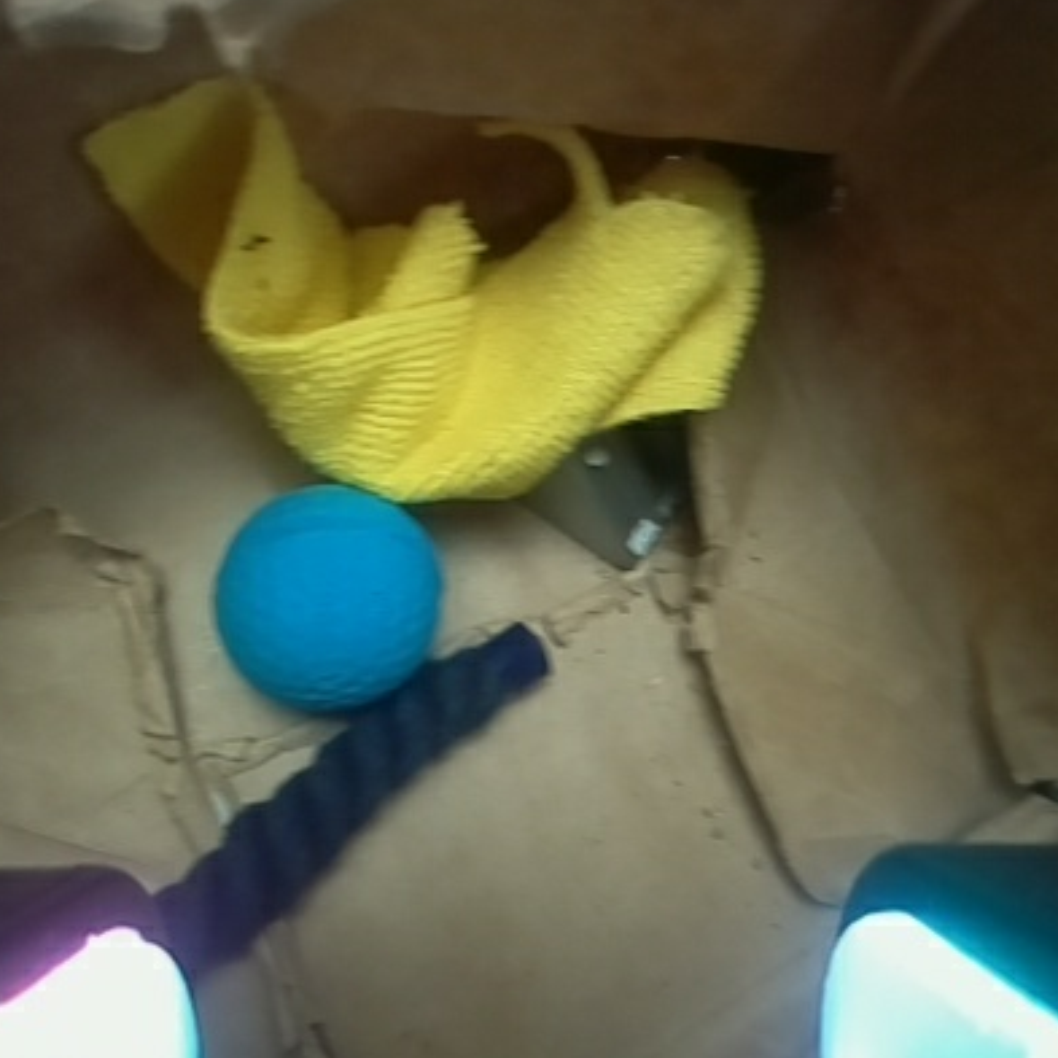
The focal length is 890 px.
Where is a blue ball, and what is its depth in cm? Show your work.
Position in the image: (332, 577)
Opposite edges: (292, 706), (363, 494)
Span in the image = sqrt((363 - 292)^2 + (706 - 494)^2) = 224 px
True span ≈ 4.1 cm
Distance = focal length * true span / span in the image = 890 * 4.1 / 224 = 16.3 cm
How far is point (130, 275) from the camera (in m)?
0.170
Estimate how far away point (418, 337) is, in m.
0.158
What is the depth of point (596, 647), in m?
0.203
